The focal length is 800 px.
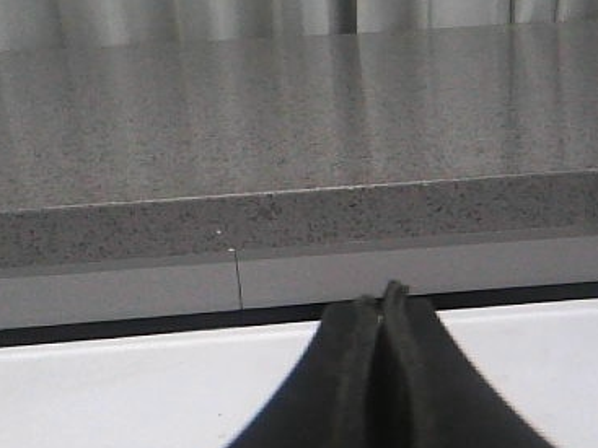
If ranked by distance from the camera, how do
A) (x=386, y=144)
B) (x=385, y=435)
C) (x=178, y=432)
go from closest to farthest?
(x=385, y=435), (x=178, y=432), (x=386, y=144)

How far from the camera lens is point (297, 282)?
55.4cm

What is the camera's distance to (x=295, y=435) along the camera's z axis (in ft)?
0.273

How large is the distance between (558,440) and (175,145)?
0.367 meters

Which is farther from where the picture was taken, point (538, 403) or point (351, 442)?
point (538, 403)

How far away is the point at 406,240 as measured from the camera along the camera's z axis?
531mm

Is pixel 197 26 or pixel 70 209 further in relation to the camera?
pixel 197 26

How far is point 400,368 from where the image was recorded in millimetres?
101

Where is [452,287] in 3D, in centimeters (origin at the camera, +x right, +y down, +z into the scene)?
(10.6, 4.4, 55.0)

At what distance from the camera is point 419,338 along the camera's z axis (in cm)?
10.7

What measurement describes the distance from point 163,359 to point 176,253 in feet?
0.223

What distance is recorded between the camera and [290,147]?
60.8 cm

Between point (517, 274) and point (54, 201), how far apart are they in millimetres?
311

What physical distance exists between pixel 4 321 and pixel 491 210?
335 mm

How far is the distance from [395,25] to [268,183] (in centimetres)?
64.2

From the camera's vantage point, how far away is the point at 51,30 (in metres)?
1.133

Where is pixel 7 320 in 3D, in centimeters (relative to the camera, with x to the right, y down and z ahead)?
(-19.5, 6.4, 56.9)

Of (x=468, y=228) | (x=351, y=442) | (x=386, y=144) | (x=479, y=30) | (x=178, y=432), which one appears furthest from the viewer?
(x=479, y=30)

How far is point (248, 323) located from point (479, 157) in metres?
0.199

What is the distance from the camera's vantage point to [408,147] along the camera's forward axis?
0.582m

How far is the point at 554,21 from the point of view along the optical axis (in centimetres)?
104.8

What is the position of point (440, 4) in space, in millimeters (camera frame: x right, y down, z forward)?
(196, -306, 1084)

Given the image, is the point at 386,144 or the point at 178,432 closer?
the point at 178,432
